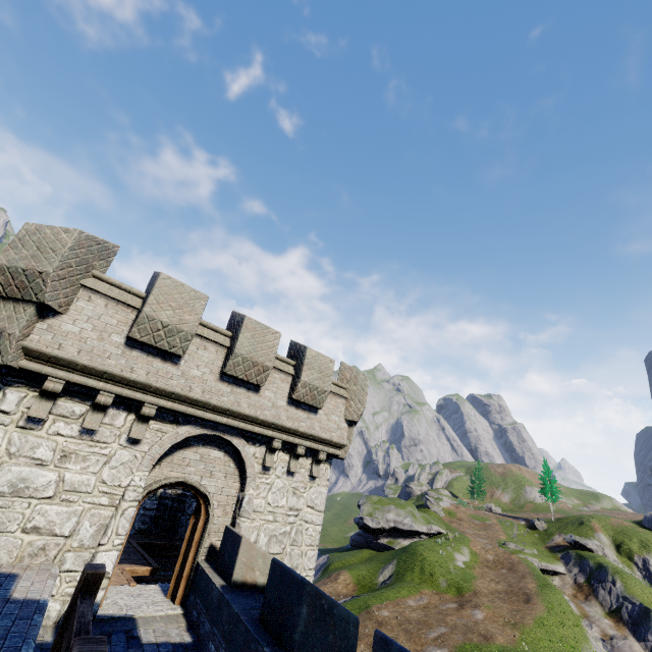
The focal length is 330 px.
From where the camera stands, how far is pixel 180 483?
8.99 meters

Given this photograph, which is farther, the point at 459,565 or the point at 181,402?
the point at 459,565

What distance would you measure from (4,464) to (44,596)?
2725 mm

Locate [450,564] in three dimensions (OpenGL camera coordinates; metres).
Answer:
(14.81, -28.35, -38.69)

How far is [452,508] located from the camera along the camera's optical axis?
61.5m

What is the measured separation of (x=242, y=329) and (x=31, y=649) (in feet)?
22.7

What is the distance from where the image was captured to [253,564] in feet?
25.0

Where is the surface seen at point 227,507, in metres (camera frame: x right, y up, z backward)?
(-2.88, -5.32, -9.54)

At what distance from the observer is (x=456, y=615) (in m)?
29.8

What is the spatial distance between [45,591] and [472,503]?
8460 centimetres

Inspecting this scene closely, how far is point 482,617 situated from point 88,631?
40.3 metres

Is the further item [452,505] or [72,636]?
[452,505]

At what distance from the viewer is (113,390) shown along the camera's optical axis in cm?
764

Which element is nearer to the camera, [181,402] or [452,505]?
[181,402]

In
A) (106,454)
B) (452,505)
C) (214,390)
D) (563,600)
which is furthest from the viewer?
(452,505)

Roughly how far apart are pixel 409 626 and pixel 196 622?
98.3ft

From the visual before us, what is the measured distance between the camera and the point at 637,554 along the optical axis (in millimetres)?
46438

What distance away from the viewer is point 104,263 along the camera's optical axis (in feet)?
26.6

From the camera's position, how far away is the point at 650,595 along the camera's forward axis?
36.6 m

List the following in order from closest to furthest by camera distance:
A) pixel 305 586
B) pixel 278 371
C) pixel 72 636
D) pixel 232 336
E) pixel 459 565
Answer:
pixel 72 636 → pixel 305 586 → pixel 232 336 → pixel 278 371 → pixel 459 565

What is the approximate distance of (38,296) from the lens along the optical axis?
22.2 ft

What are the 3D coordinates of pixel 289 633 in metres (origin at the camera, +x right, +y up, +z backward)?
(-0.57, -4.82, -5.11)

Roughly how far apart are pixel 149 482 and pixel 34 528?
229cm
